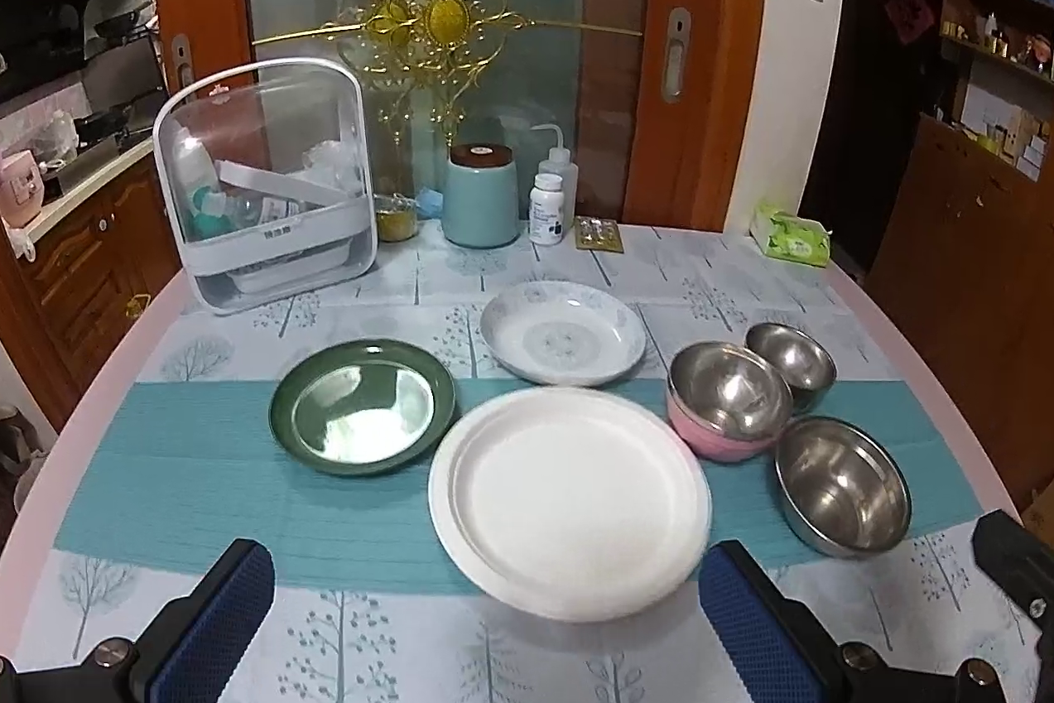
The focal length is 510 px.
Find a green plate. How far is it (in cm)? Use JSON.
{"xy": [362, 405], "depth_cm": 47.5}
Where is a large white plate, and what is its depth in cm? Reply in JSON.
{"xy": [569, 503], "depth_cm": 40.4}
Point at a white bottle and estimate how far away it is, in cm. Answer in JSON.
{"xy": [546, 196], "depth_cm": 67.1}
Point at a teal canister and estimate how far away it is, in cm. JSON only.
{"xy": [482, 214], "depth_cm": 67.1}
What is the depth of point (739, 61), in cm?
58.6
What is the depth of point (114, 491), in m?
0.393
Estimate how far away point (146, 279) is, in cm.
152.3
